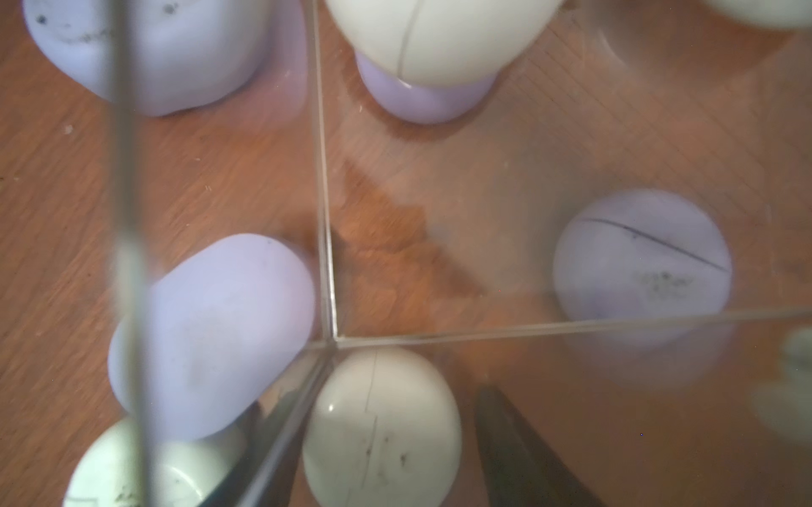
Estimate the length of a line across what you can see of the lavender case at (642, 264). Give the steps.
Physical span ≈ 3.8 cm
Edges: (640, 190), (644, 318)
Span in pixels = √((644 - 640)² + (318 - 190)²) = 128 px
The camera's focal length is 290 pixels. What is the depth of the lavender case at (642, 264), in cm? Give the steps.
Depth = focal length × physical span / span in pixels = 290 × 3.8 / 128 = 8.6 cm
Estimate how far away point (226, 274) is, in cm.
7.7
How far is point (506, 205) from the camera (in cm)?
10.4
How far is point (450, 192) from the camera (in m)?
0.103
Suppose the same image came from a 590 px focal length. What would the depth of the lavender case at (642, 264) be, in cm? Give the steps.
Depth = focal length × physical span / span in pixels = 590 × 3.8 / 128 = 17.5 cm
